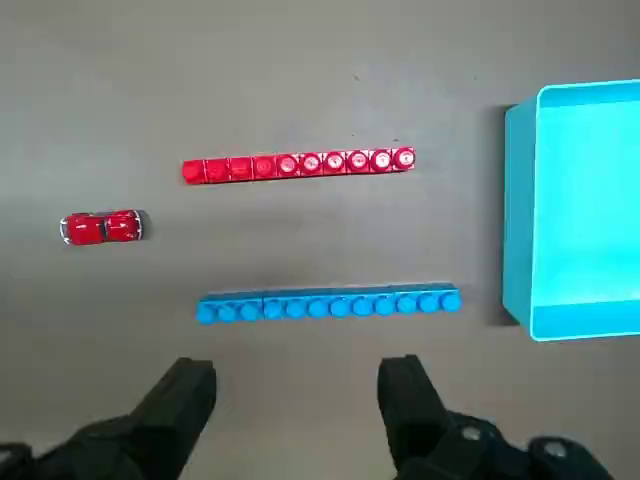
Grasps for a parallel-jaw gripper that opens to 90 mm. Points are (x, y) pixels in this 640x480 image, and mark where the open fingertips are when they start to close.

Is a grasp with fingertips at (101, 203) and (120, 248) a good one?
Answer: Yes

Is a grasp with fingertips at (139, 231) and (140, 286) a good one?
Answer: No

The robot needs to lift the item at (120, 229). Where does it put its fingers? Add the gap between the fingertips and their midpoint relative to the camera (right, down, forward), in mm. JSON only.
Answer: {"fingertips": [[98, 205], [105, 248]], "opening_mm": 63, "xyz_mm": [-324, -25, 564]}

